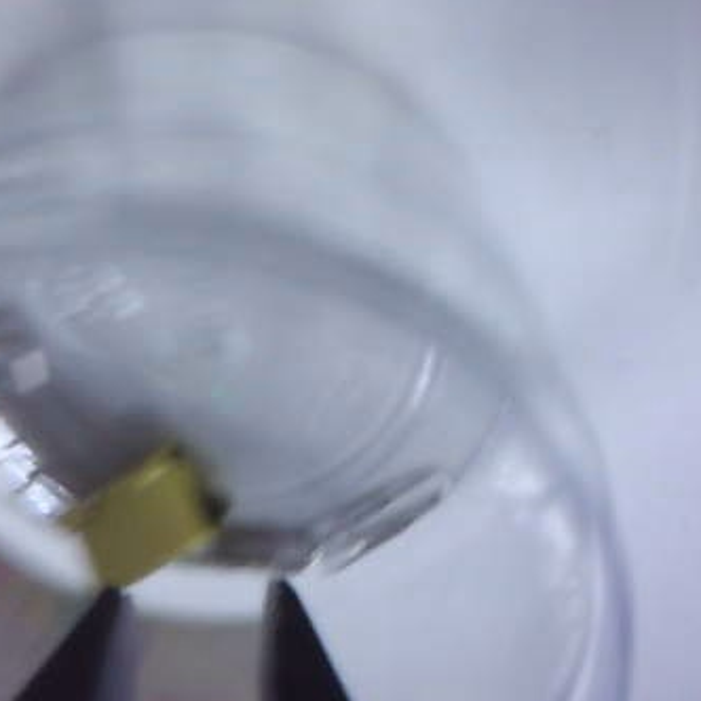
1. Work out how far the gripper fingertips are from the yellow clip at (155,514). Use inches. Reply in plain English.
My estimate: 2.7 inches.
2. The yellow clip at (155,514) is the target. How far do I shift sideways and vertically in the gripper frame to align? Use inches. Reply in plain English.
Shift 0.6 inches to the left and 1.6 inches down.
